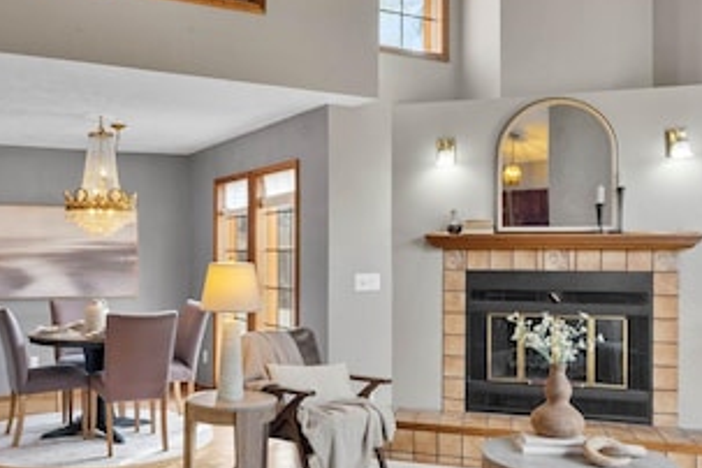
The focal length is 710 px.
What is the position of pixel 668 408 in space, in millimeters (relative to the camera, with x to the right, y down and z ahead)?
(2065, 1167, 5051)

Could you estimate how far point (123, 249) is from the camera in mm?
6967

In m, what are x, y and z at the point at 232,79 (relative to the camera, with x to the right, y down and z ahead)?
(-0.74, -0.94, 4.27)

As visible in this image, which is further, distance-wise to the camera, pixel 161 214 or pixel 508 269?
pixel 161 214

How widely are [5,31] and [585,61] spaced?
3931 millimetres

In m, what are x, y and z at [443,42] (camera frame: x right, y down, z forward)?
(0.69, -1.51, 5.78)

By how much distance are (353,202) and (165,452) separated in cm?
218

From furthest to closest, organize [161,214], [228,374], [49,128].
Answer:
[161,214] > [49,128] > [228,374]

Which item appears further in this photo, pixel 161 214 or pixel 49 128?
pixel 161 214

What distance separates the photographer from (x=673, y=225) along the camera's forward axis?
5043 millimetres

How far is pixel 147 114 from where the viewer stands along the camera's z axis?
519 cm

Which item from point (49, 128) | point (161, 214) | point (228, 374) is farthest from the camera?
point (161, 214)

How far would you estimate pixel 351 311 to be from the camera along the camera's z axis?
16.6 ft

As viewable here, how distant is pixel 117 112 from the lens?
200 inches

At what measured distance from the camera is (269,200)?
5.92 meters

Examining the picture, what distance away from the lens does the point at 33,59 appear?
3.64 meters

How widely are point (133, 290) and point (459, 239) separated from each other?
3559 millimetres

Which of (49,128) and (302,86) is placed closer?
(302,86)

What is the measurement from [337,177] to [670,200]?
2210 mm

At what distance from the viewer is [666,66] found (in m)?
5.43

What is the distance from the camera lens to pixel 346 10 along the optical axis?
4694 mm

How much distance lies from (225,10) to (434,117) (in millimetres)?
1786

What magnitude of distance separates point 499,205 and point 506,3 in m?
1.49
